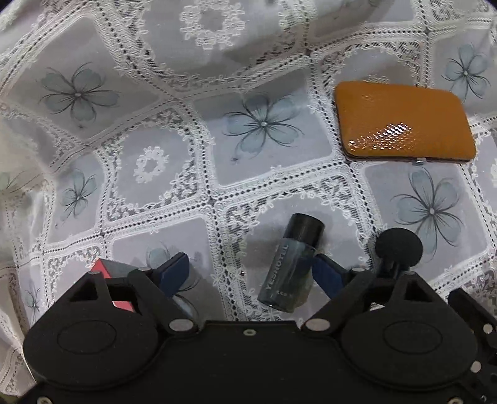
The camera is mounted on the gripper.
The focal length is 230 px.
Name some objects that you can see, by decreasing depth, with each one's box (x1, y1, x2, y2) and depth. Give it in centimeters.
1. brown leather case: [335, 81, 476, 160]; 16.7 cm
2. small black bottle: [258, 213, 325, 313]; 13.1 cm
3. black round-headed object: [375, 228, 423, 267]; 12.5 cm

